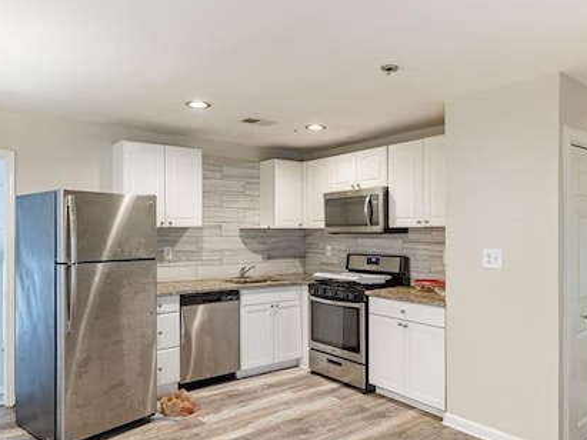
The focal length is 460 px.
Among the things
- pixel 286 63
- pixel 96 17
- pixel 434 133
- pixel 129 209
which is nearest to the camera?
pixel 96 17

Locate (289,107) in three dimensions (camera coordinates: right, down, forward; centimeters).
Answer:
(-4, -86, 359)

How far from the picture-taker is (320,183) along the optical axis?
498cm

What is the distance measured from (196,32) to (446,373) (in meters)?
2.80

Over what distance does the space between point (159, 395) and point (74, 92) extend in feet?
8.19

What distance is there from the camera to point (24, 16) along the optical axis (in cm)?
203

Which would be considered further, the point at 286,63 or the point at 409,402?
the point at 409,402

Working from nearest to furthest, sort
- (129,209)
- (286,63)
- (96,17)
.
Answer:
(96,17)
(286,63)
(129,209)

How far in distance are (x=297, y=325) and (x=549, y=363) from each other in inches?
95.0

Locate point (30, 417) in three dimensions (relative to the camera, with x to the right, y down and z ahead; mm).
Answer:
(-1854, 1395, 3108)

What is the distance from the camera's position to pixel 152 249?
11.2 ft

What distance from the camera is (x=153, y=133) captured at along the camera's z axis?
4.44 metres

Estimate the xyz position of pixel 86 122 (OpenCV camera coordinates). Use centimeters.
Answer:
(-181, -85, 400)

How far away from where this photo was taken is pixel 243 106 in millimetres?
3544

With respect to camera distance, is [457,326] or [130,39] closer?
[130,39]

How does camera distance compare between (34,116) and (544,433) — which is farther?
(34,116)

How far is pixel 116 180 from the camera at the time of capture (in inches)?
161

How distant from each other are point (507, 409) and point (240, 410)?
1.93m

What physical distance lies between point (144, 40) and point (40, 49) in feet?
1.90

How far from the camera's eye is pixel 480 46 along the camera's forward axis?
2.41 m

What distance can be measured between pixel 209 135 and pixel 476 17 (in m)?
3.01

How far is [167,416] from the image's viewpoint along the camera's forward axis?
3.43m

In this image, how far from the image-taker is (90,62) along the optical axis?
260cm
